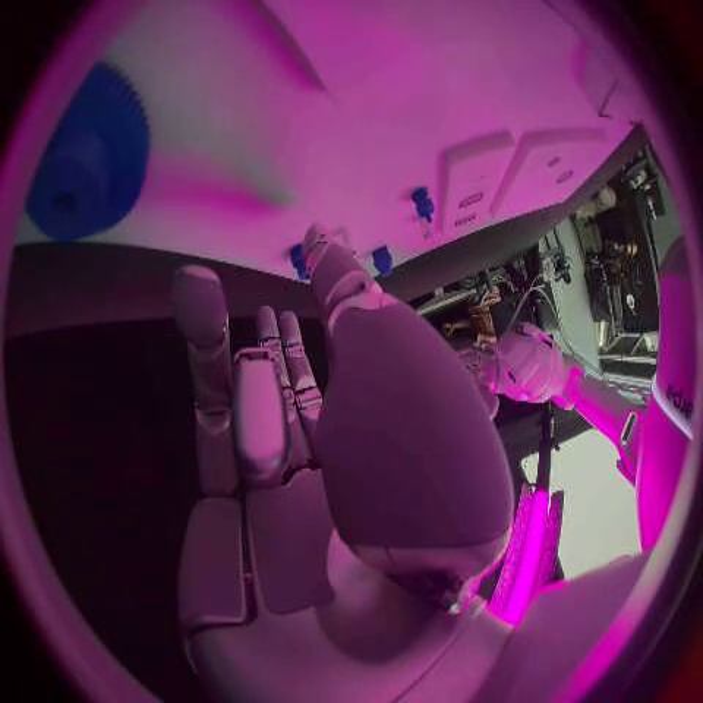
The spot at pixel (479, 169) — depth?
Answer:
approx. 9.9 cm
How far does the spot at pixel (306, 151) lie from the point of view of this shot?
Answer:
approx. 7.6 cm
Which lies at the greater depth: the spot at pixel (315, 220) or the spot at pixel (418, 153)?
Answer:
the spot at pixel (315, 220)
